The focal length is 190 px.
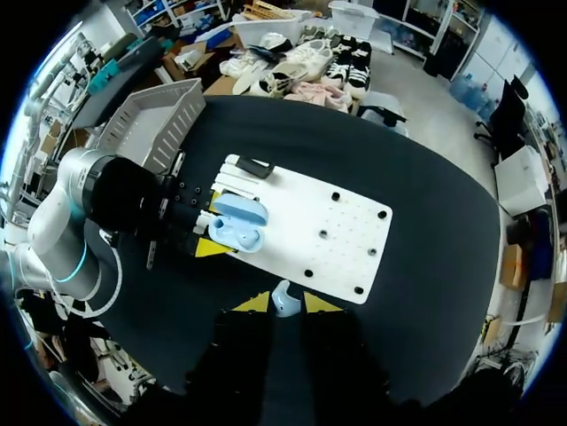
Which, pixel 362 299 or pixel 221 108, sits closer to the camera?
pixel 362 299

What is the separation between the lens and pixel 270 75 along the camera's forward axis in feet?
1.796

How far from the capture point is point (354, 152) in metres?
0.303

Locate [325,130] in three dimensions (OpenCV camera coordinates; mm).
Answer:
(72, -175, 316)

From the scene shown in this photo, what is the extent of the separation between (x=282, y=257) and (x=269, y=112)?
0.943 ft

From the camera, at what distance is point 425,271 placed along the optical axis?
0.829ft

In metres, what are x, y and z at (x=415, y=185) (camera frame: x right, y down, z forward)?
(0.237, -0.070, 0.284)

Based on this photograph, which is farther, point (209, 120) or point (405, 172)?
point (209, 120)

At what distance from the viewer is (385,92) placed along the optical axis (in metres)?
1.247

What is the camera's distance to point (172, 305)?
0.272 m

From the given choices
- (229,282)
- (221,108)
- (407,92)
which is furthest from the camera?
(407,92)

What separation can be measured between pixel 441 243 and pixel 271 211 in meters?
0.316

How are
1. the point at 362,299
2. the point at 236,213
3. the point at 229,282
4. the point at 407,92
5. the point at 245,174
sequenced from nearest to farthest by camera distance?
the point at 236,213
the point at 362,299
the point at 229,282
the point at 245,174
the point at 407,92

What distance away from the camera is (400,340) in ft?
0.764

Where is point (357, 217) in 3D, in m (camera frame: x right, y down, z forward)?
(0.107, -0.008, 0.273)

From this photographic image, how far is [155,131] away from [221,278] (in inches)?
16.73

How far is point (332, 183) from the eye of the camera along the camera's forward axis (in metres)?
0.294

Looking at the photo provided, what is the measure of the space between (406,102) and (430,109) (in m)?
0.314

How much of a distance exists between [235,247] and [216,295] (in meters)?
0.172

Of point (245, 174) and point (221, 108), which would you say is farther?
point (221, 108)

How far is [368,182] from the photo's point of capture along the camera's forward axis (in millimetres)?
290

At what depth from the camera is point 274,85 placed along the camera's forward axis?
57.9cm

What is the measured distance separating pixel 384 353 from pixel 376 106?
1539 mm
